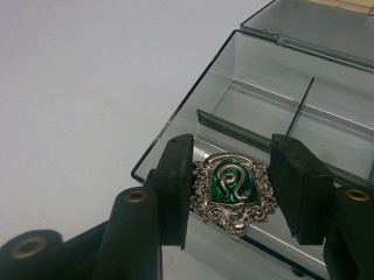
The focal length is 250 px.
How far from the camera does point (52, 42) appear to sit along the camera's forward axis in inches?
10.71

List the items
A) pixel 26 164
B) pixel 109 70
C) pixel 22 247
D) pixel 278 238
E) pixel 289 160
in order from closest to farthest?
pixel 22 247 → pixel 289 160 → pixel 278 238 → pixel 26 164 → pixel 109 70

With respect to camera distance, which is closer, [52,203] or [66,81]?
[52,203]

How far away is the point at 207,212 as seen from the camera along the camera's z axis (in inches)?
3.54

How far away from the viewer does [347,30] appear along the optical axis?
8.59 inches

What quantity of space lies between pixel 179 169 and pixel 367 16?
0.843 feet

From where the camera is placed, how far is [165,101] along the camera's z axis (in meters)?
0.21

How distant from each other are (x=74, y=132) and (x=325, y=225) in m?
0.19

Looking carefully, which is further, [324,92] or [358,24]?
[358,24]

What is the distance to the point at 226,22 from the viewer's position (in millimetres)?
249

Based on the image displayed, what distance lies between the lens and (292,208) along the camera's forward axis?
75mm

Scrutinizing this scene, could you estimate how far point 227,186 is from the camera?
92 millimetres

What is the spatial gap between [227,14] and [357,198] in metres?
0.24

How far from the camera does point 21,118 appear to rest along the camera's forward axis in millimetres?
226

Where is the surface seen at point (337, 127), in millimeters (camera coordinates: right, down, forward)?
(108, -9, 173)

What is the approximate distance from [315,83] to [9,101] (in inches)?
10.10

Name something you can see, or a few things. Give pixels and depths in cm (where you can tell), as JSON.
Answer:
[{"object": "silver serpent", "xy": [232, 195], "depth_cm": 9.0}, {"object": "clear smoky-grey plastic compartment box", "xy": [337, 110]}]

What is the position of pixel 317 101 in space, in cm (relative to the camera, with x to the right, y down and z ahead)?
(9.8, -3.0, 18.3)
